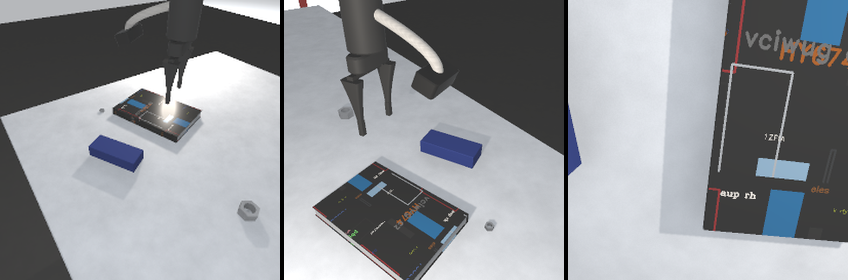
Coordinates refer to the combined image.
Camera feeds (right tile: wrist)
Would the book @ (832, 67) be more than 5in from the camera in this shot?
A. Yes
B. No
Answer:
A
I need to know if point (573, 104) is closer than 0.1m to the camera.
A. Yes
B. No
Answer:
B
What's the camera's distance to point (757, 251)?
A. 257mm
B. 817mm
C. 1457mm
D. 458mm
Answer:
A
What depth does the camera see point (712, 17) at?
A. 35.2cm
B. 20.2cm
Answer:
B
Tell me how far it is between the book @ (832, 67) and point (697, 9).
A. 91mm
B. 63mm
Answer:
A
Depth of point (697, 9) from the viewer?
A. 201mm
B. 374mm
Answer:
A
